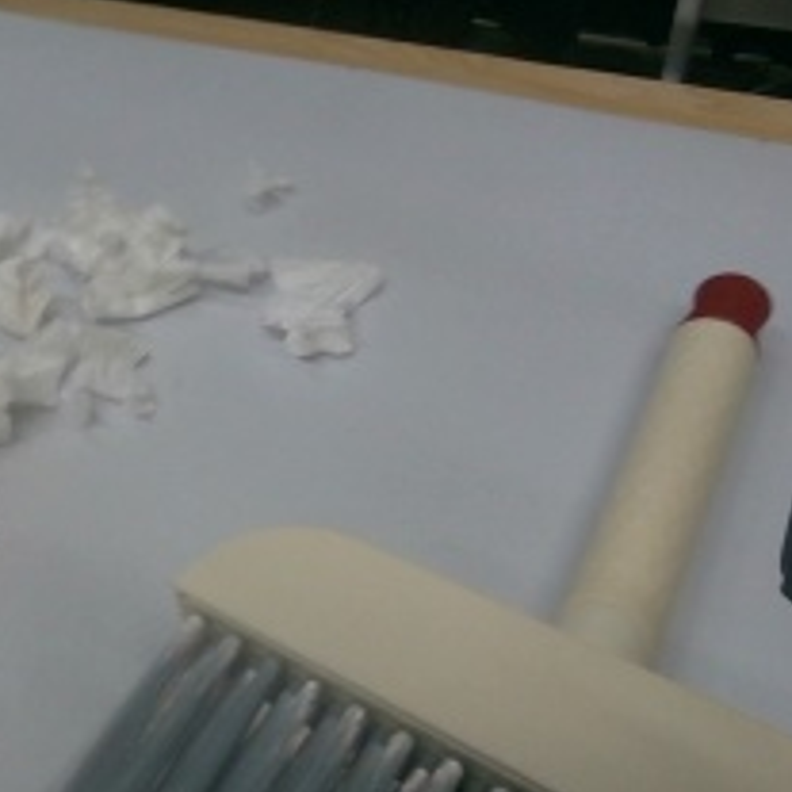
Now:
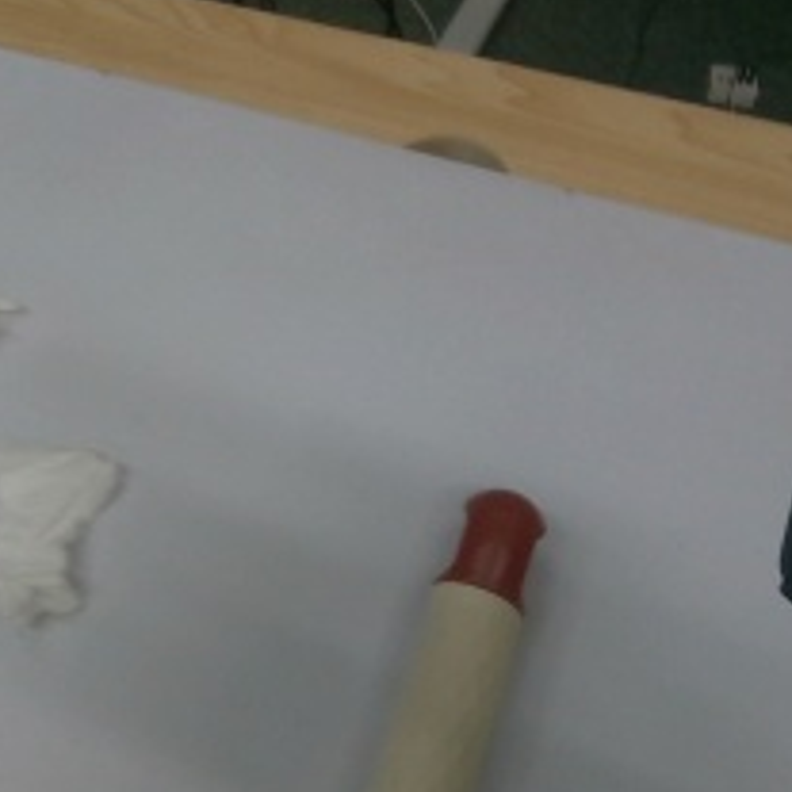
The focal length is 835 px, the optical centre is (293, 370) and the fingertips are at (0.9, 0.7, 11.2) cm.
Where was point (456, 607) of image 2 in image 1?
[701, 332]
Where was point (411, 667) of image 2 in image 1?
[659, 377]
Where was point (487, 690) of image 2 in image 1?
[734, 389]
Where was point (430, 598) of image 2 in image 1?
[673, 335]
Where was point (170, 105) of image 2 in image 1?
[408, 84]
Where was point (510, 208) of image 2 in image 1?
[706, 148]
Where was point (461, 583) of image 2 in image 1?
[705, 318]
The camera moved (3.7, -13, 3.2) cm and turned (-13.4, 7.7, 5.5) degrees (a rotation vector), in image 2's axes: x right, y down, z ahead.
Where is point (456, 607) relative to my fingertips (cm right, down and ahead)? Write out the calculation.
Same point in image 1: (701, 332)
Lens distortion: small
Corrected for the turn = (701, 332) rotated by (13.4, -7.7, -5.5) degrees = (569, 104)
Parallax in y = 104 - 607 = -503 px
Pixels from centre = 104 - 370 = -266 px
Depth = (focal length * move down - pixels from centre * move ahead) / parallax = (835 * (-13) - (-266) * 3.2) / (-503) = (-10855 - (-851.2)) / (-503) = -10003.8 / (-503) = 19.9 cm
Right of the camera = (x - centre x) * depth / focal length = (456 - 293) * 19.9 / 835 = 3.9 cm
Down from the camera = (y - centre y) * depth / focal length = (607 - 370) * 19.9 / 835 = 5.6 cm
Offset = (right, down, depth) - fingertips = (3.9, 5.6, 19.9) - (0.9, 0.7, 11.2) = (3.0, 4.9, 8.7) cm
Would closing now pinch that exact spot? no
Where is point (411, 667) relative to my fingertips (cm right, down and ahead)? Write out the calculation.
Same point in image 1: (659, 377)
Lens distortion: small
Corrected for the turn = (659, 377) rotated by (13.4, -7.7, -5.5) degrees = (530, 153)
Parallax in y = 153 - 667 = -514 px
Pixels from centre = 153 - 370 = -217 px
Depth = (focal length * move down - pixels from centre * move ahead) / parallax = (835 * (-13) - (-217) * 3.2) / (-514) = (-10855 - (-694.4)) / (-514) = -10160.6 / (-514) = 19.8 cm
Right of the camera = (x - centre x) * depth / focal length = (411 - 293) * 19.8 / 835 = 2.8 cm
Down from the camera = (y - centre y) * depth / focal length = (667 - 370) * 19.8 / 835 = 7.0 cm
Offset = (right, down, depth) - fingertips = (2.8, 7.0, 19.8) - (0.9, 0.7, 11.2) = (1.9, 6.3, 8.6) cm
Would closing now pinch that exact spot? no
